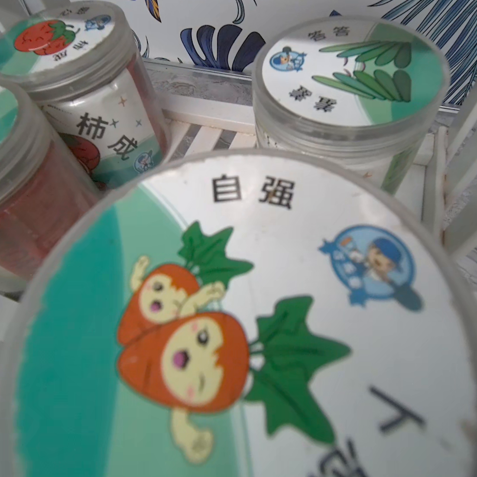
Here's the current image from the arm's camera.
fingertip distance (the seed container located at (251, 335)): 4.2 centimetres
